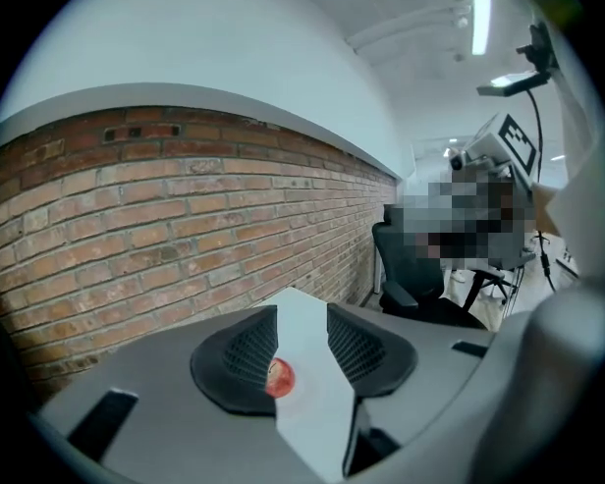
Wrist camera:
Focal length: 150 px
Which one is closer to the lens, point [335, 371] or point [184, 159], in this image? point [335, 371]
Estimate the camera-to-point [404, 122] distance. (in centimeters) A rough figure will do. 205
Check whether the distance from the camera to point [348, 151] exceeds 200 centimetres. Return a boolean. False
